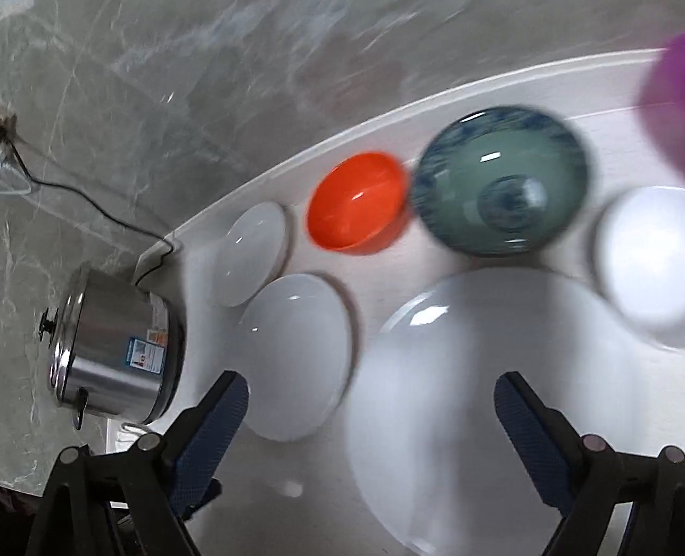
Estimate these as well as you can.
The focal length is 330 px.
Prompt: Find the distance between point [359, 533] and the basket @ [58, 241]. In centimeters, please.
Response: Not in frame.

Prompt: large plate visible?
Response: Yes.

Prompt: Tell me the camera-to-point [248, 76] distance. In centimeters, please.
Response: 27

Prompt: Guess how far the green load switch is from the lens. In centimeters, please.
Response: Green load switch not found.

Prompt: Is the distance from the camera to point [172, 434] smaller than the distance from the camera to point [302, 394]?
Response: Yes.

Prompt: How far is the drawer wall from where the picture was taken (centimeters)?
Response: Not in frame.

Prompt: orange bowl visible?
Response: Yes.

